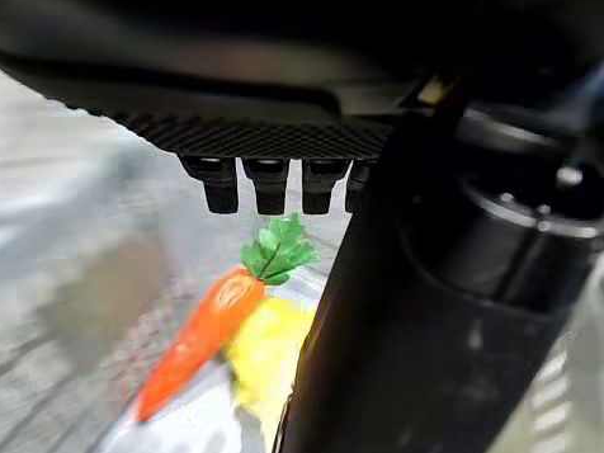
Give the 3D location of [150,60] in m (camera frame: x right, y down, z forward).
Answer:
(-0.025, -0.027, 0.065)

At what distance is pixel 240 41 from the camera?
0.063 meters

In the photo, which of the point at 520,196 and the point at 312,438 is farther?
the point at 312,438

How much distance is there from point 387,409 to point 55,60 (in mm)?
79

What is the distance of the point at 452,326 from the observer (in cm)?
5.3

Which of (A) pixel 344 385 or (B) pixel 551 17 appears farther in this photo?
(A) pixel 344 385

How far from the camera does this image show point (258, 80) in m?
0.067

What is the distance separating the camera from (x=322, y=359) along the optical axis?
7.1cm

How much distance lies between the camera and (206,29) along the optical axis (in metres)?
0.064

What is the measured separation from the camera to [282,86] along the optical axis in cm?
6.8

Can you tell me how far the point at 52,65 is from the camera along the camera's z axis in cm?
6.4

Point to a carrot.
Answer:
(197, 341)

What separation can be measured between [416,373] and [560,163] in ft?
0.119

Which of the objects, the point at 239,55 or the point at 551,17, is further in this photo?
the point at 239,55

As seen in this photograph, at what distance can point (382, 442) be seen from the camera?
0.071 m

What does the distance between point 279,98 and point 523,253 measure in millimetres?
47

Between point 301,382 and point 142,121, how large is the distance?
6.6 cm

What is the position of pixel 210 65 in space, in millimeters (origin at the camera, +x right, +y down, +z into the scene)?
(-15, -27, 66)
